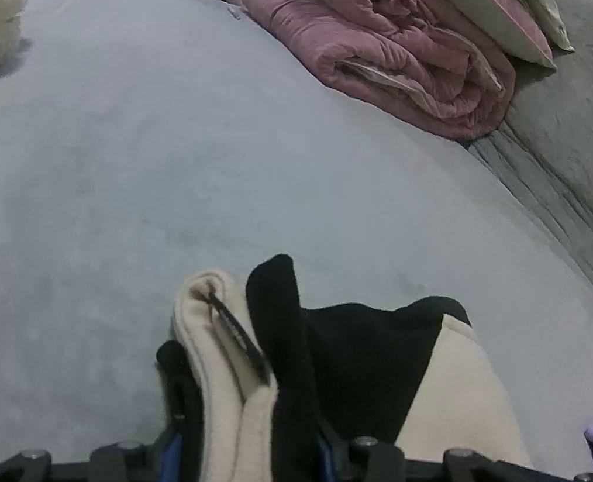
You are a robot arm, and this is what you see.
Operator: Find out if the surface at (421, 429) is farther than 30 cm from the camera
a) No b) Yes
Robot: a
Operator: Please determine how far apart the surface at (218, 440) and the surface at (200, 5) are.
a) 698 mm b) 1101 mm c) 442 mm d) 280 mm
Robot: b
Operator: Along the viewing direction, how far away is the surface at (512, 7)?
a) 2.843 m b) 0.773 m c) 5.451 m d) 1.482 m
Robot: b
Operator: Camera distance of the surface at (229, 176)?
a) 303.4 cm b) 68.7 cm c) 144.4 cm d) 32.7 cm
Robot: d
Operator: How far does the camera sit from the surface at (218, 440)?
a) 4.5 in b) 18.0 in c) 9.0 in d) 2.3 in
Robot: a
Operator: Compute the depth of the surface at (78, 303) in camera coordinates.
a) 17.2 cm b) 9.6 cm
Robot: a
